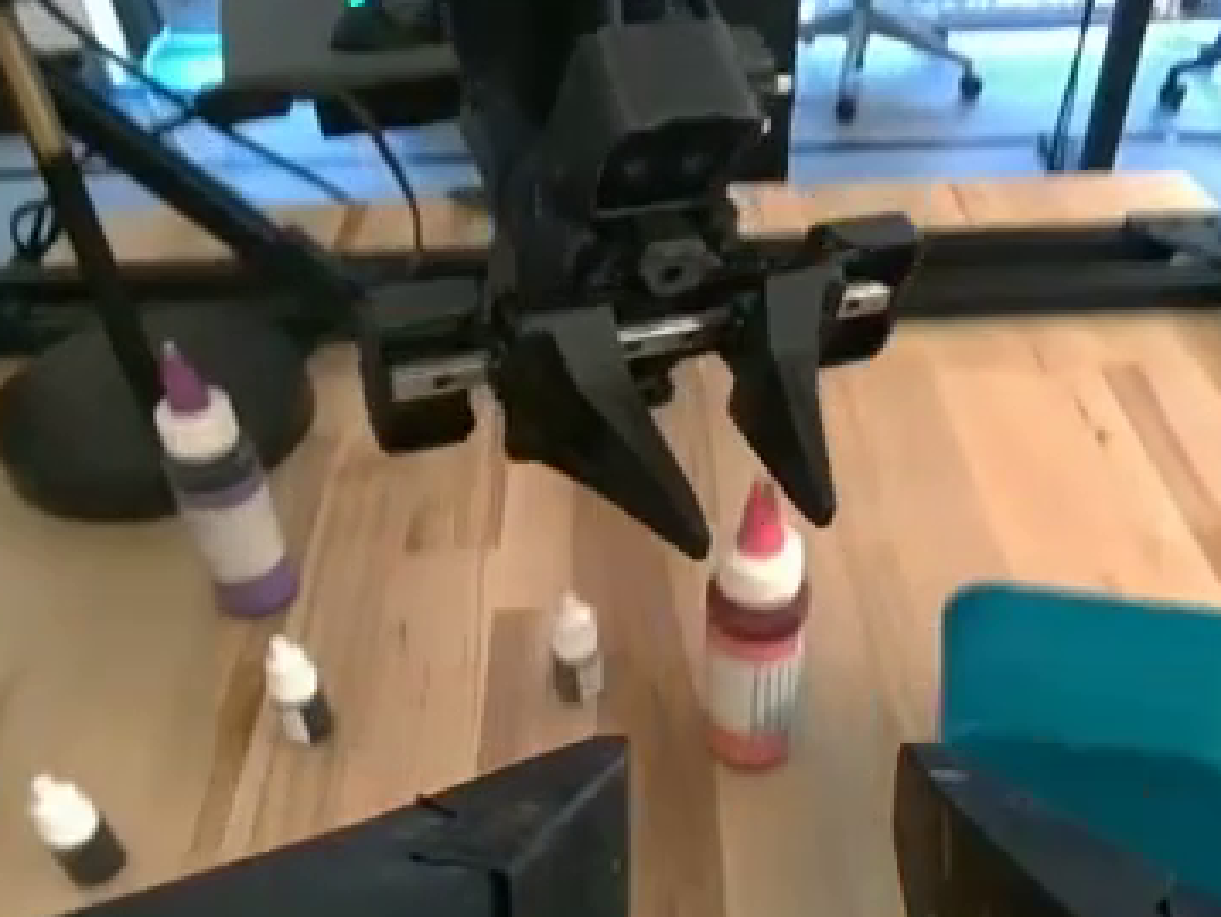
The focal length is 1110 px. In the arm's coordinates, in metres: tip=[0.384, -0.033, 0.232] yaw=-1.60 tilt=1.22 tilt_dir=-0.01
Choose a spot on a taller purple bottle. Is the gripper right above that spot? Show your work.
Taller purple bottle: pixel (216, 472)
Going straight down, the gripper lands: below the image
Error right in the image ≈ -0.191 m
Error up in the image ≈ 0.281 m
Image right, in the arm's axes = (cos(yaw), sin(yaw)) = (cos(-1.60), sin(-1.60)) = (-0.029, -1.000)
Image up, in the arm's axes = (-sin(yaw), cos(yaw)) = (1.000, -0.029)
Move = error right × image right + error up × image up = -0.191 × (-0.029, -1.000) + 0.281 × (1.000, -0.029) = (0.287, 0.183) m
Goal = tip + move = (0.384, -0.033) + (0.287, 0.183) = (0.671, 0.150) m
Distance to move = √(0.287² + 0.183²) = 0.340 m
Lined up (within 0.02 m)? 0.340 ≥ 0.02, so no
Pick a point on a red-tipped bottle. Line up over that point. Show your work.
Red-tipped bottle: pixel (762, 588)
Going straight down, the gripper lands: below the image
Error right in the image ≈ 0.011 m
Error up in the image ≈ 0.196 m
Image right, in the arm's axes = (cos(yaw), sin(yaw)) = (cos(-1.60), sin(-1.60)) = (-0.029, -1.000)
Image up, in the arm's axes = (-sin(yaw), cos(yaw)) = (1.000, -0.029)
Move = error right × image right + error up × image up = 0.011 × (-0.029, -1.000) + 0.196 × (1.000, -0.029) = (0.196, -0.017) m
Goal = tip + move = (0.384, -0.033) + (0.196, -0.017) = (0.580, -0.050) m
Distance to move = √(0.196² + (-0.017)²) = 0.197 m
Lined up to begin with (within 0.02 m)? 0.197 ≥ 0.02, so no
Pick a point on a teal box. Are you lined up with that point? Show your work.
Teal box: pixel (1164, 714)
Going straight down, the gripper lands: below the image
Error right in the image ≈ 0.154 m
Error up in the image ≈ 0.199 m
Image right, in the arm's axes = (cos(yaw), sin(yaw)) = (cos(-1.60), sin(-1.60)) = (-0.029, -1.000)
Image up, in the arm's axes = (-sin(yaw), cos(yaw)) = (1.000, -0.029)
Move = error right × image right + error up × image up = 0.154 × (-0.029, -1.000) + 0.199 × (1.000, -0.029) = (0.195, -0.160) m
Goal = tip + move = (0.384, -0.033) + (0.195, -0.160) = (0.579, -0.193) m
Distance to move = √(0.195² + (-0.160)²) = 0.252 m
Lined up (within 0.02 m)? 0.252 ≥ 0.02, so no
